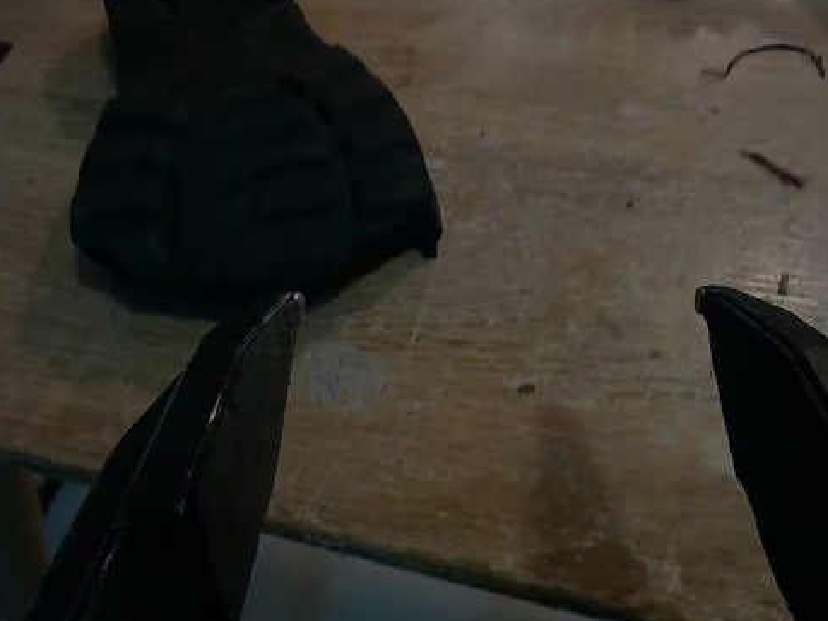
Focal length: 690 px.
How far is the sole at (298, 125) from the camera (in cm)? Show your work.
Actual span ≈ 9.6 cm
Opposite edges: (106, 104), (419, 139)
Span in the image = sqrt((419 - 106)^2 + (139 - 104)^2) = 315 px
Depth = focal length * actual span / span in the image = 690 * 9.6 / 315 = 21.0 cm
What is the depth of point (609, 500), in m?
0.15
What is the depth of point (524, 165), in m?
0.23
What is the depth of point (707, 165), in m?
0.23
